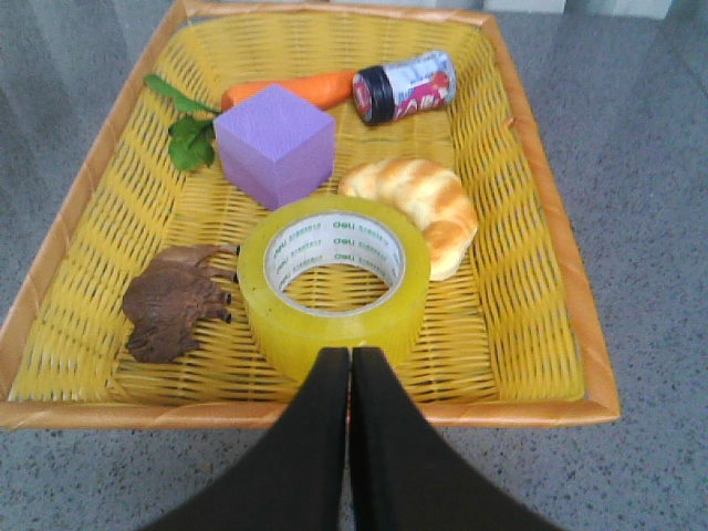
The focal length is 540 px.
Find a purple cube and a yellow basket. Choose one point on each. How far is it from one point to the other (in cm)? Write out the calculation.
Purple cube: pixel (273, 143), depth ≈ 36.3 cm
Yellow basket: pixel (560, 276), depth ≈ 29.5 cm
Gap across the image ≈ 18.5 cm
Depth gap = 36.3 - 29.5 = 6.8 cm
Total distance = sqrt(gap across the image^2 + depth gap^2) = sqrt(18.5^2 + 6.8^2) = 19.7 cm
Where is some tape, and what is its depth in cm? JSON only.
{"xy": [336, 282], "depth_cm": 35.8}
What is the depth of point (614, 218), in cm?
41.7
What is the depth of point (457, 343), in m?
0.324
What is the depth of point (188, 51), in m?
0.460
